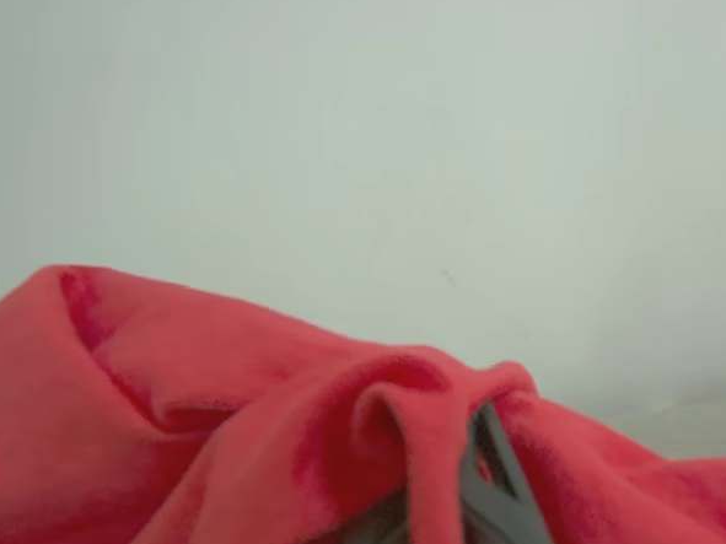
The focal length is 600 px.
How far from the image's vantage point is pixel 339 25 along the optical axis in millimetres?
593

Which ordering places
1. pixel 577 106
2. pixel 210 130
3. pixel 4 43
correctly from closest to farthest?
pixel 4 43, pixel 210 130, pixel 577 106

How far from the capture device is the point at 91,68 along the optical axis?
0.52 metres

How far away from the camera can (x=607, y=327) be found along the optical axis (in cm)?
90.8

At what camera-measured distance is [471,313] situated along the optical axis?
777 mm

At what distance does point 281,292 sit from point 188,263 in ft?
0.33

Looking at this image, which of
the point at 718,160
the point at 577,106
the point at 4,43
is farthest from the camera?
the point at 718,160

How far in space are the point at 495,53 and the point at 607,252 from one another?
1.127 feet

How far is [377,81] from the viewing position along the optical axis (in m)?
0.63

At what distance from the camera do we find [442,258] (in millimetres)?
730

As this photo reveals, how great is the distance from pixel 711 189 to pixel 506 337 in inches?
16.25

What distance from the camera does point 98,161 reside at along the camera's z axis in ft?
1.77

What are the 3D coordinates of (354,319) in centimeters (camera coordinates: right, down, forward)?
(-0.9, 5.6, 70.2)

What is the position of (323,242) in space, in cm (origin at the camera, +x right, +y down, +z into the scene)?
(-4.0, -2.9, 65.4)

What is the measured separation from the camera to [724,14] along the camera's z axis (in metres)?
0.79

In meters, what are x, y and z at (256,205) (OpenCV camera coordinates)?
(-0.101, -0.062, 0.611)

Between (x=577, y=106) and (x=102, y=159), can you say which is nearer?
(x=102, y=159)

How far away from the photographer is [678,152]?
0.84 metres

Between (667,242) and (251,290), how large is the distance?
0.65 metres

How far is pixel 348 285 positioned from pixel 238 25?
0.27 meters

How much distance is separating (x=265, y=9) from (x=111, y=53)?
0.13 meters

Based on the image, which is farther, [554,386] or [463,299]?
[554,386]

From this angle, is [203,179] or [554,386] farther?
[554,386]
